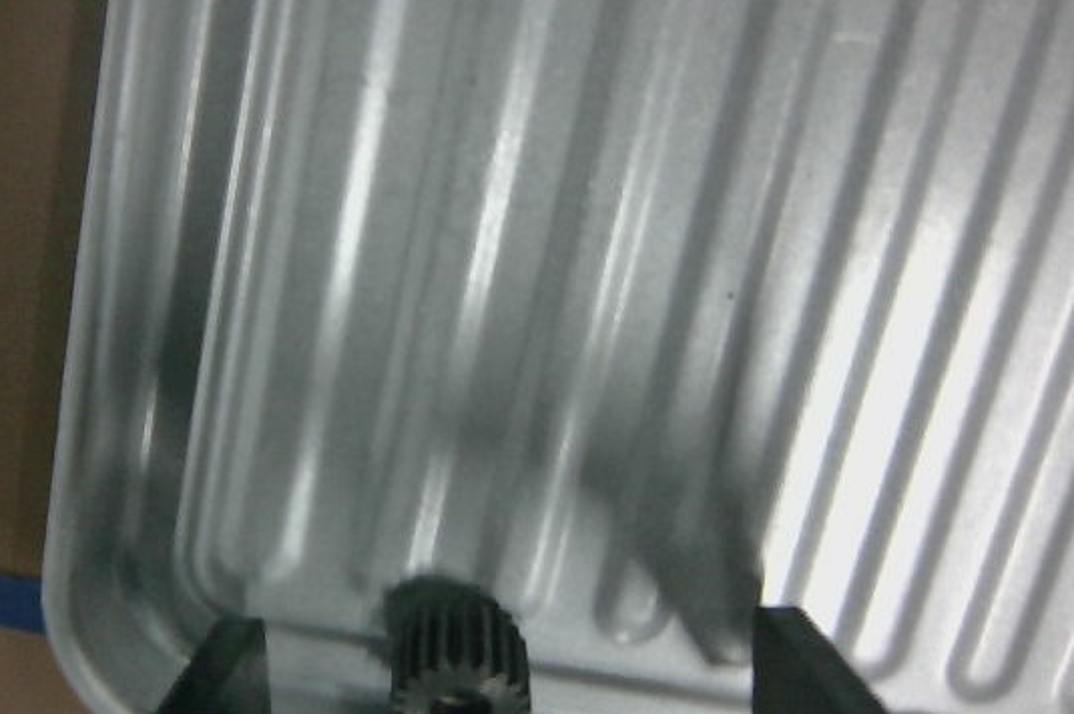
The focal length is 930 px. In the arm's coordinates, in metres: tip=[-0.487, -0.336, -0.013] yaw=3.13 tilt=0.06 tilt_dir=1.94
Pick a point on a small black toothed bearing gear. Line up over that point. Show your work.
Small black toothed bearing gear: at (460, 666)
Spot straight below the gripper: (504, 642)
Gap right in the picture ≈ -0.008 m
Gap up in the picture ≈ 0.008 m (measured in the arm's xy plane; from this camera angle, the point appears below the landing spot)
Picture right, in the arm's axes = (cos(yaw), sin(yaw)) = (cos(3.13), sin(3.13)) = (-1.000, 0.012)
Picture up, in the arm's axes = (-sin(yaw), cos(yaw)) = (-0.012, -1.000)
Move = gap right · picture right + gap up · picture up = -0.008 · (-1.000, 0.012) + 0.008 · (-0.012, -1.000) = (0.008, -0.008) m
Target = tip + move = (-0.487, -0.336) + (0.008, -0.008) = (-0.479, -0.344) m
Length of the move = √(0.008² + (-0.008)²) = 0.011 m
Lined up to begin with (within 0.02 m)? 0.011 < 0.02, so yes
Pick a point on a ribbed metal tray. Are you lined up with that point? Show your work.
Ribbed metal tray: at (581, 207)
Spot straight below the gripper: (504, 642)
Gap right in the picture ≈ 0.011 m
Gap up in the picture ≈ 0.075 m
Picture right, in the arm's axes = (cos(yaw), sin(yaw)) = (cos(3.13), sin(3.13)) = (-1.000, 0.012)
Picture up, in the arm's axes = (-sin(yaw), cos(yaw)) = (-0.012, -1.000)
Move = gap right · picture right + gap up · picture up = 0.011 · (-1.000, 0.012) + 0.075 · (-0.012, -1.000) = (-0.012, -0.075) m
Target = tip + move = (-0.487, -0.336) + (-0.012, -0.075) = (-0.499, -0.411) m
Length of the move = √((-0.012)² + (-0.075)²) = 0.076 m
Lined up (within 0.02 m)? 0.076 ≥ 0.02, so no
